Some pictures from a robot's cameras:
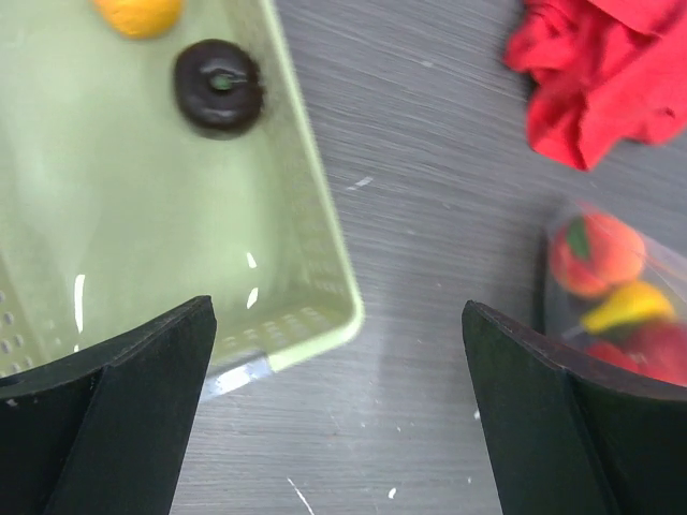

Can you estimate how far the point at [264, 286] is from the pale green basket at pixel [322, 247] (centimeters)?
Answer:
6.8 centimeters.
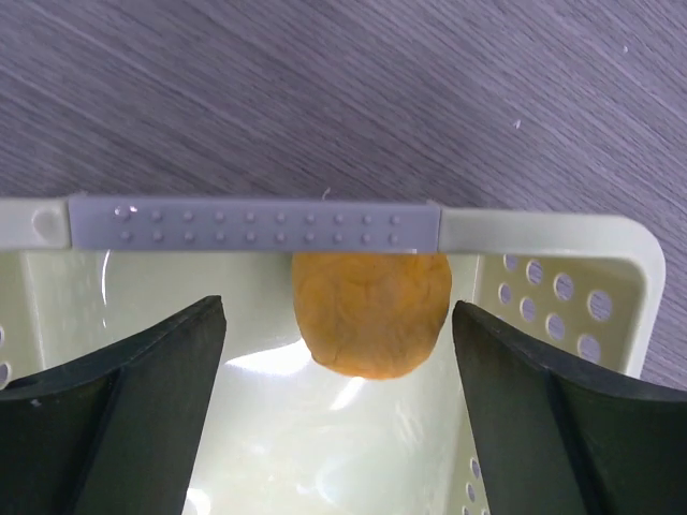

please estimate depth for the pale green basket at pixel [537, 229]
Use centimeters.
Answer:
9.8 centimeters.
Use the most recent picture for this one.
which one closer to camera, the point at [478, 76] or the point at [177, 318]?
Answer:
The point at [177, 318].
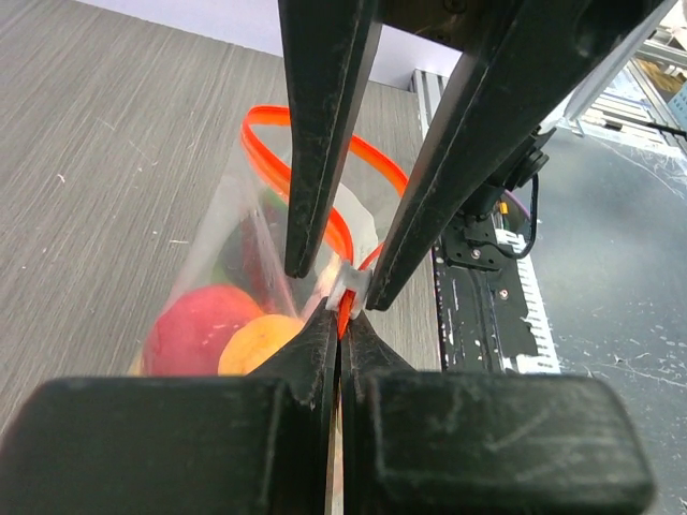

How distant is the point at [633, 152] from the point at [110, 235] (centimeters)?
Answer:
83.4 centimeters.
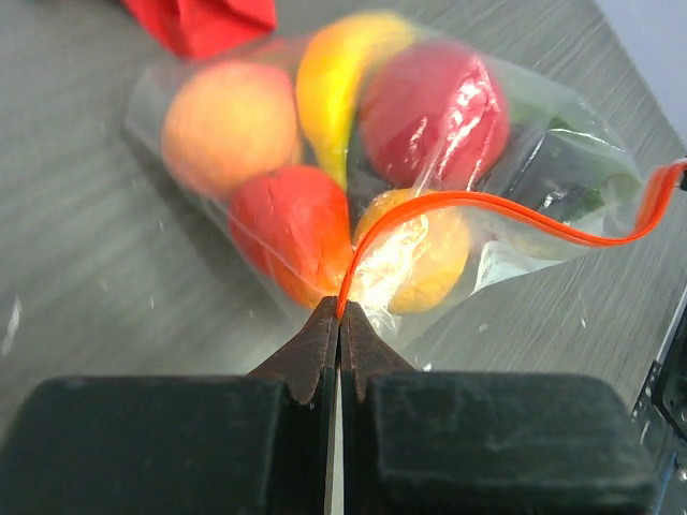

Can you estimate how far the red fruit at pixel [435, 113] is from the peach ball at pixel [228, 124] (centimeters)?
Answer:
9.6 centimeters.
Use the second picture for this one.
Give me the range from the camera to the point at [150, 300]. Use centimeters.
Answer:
17.1 centimeters.
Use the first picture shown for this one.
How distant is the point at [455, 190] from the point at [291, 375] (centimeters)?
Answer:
21.3 centimeters.
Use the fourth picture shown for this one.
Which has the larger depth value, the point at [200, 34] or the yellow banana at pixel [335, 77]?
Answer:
The point at [200, 34].
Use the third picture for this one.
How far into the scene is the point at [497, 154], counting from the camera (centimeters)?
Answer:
8.2 centimeters.
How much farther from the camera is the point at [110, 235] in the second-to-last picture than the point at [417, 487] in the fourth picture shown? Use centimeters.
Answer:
36.2 centimeters.
